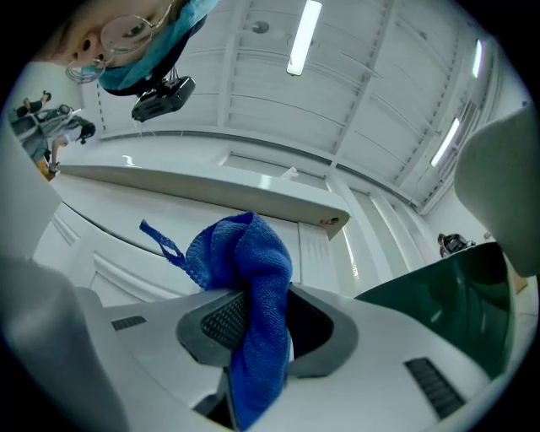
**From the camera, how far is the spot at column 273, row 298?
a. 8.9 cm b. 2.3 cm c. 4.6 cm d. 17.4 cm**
a

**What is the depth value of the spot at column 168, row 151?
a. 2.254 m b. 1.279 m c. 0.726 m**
b

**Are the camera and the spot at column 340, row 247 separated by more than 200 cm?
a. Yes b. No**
b

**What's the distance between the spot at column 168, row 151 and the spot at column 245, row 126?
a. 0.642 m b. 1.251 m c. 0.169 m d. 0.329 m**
b

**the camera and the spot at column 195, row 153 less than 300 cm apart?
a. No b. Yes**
b

